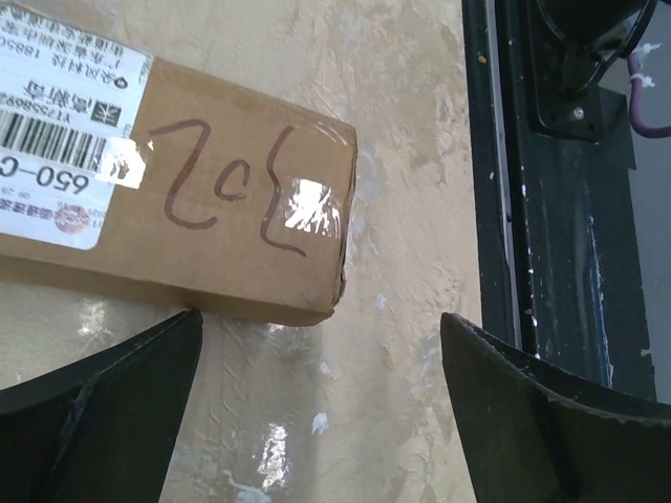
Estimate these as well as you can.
Give the along-axis distance from the fingertip plane to the white label near x=73, y=84. Report lengths in inches. Number only.

1.4

Give the along-axis distance from the fingertip plane to the box near x=159, y=182. Report lengths in inches. Number only.

0.7

The white label near x=73, y=84, left or right of the fingertips, and how much? Report lengths in inches. Number only. Use signs: + is left.

2.7

Would the gripper have to move left or right to meet the box near x=159, y=182?

left

